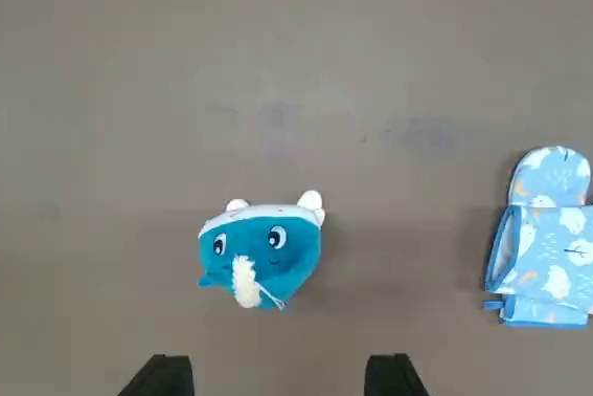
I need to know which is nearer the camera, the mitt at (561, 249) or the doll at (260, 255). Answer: The doll.
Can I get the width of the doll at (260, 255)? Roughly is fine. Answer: 136 millimeters.
